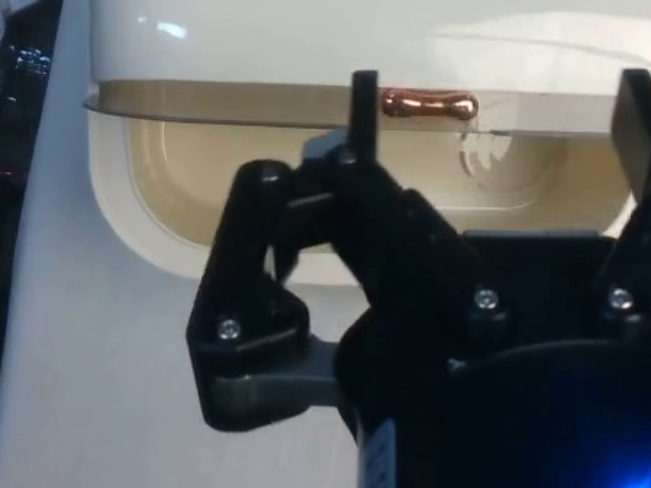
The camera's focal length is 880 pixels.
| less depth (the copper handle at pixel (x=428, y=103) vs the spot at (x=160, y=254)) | The copper handle at pixel (x=428, y=103). |
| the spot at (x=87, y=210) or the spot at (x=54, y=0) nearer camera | The spot at (x=87, y=210). |
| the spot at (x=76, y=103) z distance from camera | 0.66 meters. |
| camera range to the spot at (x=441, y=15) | 0.39 meters. |
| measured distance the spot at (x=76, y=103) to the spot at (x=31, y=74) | 0.84 meters. |
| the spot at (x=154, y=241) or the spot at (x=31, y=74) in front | The spot at (x=154, y=241). |
